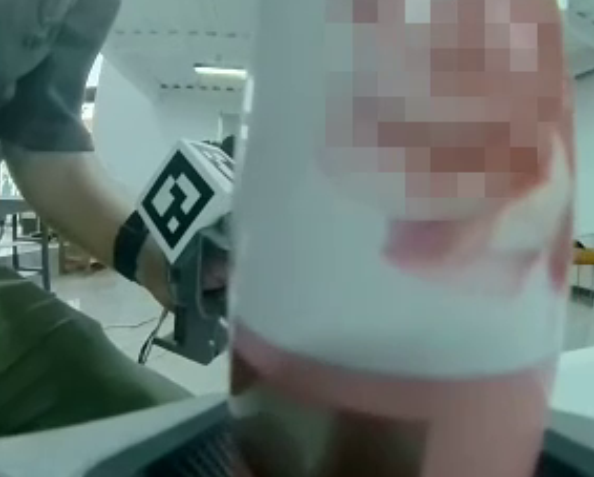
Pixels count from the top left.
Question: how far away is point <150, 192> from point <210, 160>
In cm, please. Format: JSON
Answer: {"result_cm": 7}

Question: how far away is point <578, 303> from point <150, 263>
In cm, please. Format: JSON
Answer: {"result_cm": 354}

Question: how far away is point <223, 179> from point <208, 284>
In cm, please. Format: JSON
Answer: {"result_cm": 9}

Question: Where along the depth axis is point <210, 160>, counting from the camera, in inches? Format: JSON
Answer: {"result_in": 11}

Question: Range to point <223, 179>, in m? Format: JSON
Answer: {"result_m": 0.28}

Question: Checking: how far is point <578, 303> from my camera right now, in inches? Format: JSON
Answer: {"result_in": 91}

